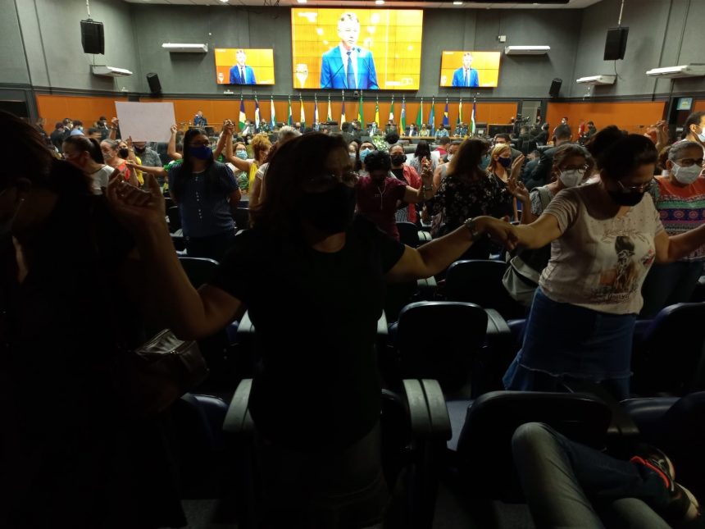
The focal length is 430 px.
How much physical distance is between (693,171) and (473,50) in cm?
1578

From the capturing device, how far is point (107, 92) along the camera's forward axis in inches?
591

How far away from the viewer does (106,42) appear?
14688 millimetres

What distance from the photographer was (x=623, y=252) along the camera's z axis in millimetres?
1677

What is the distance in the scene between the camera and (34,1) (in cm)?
1165

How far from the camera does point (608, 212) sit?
1.68 meters

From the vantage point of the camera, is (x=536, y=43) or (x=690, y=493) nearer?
(x=690, y=493)

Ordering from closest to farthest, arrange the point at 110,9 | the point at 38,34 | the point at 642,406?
the point at 642,406 < the point at 38,34 < the point at 110,9

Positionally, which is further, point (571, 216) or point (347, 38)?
point (347, 38)

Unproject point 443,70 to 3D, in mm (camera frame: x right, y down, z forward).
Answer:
(3456, -7316, 16406)

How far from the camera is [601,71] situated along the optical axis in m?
15.4

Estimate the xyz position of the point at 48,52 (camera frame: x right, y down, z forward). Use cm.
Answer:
(-863, -601, 1233)

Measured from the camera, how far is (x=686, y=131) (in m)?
4.86

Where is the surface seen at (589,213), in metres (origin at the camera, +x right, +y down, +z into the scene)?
(0.92, -0.20, 1.67)

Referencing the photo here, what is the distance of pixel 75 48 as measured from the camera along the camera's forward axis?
13414 mm

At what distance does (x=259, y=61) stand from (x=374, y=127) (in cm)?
522

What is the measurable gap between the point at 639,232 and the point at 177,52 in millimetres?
18176

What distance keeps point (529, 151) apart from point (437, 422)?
10068 millimetres

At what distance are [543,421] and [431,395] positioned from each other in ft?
1.30

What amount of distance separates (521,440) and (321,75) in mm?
17045

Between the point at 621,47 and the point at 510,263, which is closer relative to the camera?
the point at 510,263

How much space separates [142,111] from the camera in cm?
441

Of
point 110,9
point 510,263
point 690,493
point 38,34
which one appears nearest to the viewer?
point 690,493
